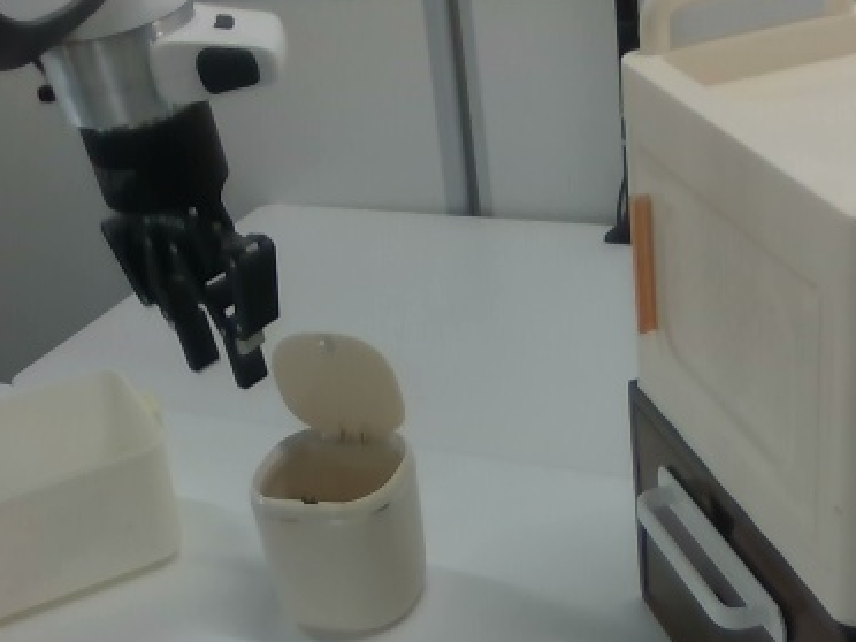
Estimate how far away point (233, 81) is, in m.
0.760
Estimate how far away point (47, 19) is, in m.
0.671
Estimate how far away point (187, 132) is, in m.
0.780
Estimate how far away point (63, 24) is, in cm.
68.7
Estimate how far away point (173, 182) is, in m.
0.788
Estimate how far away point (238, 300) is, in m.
0.819
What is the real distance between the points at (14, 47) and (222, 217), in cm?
17.0
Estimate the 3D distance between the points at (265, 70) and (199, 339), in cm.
20.1
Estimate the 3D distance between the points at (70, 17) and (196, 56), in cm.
7.9
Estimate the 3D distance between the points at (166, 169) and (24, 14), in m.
0.135
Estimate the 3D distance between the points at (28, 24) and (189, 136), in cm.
13.2
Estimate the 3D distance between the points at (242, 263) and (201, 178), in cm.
5.4
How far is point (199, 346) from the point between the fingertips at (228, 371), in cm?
2.7
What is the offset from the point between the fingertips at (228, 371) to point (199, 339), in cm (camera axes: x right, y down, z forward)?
-2.0, -2.1, 0.5
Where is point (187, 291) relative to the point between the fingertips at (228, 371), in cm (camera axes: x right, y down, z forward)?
-2.6, -5.1, -0.6
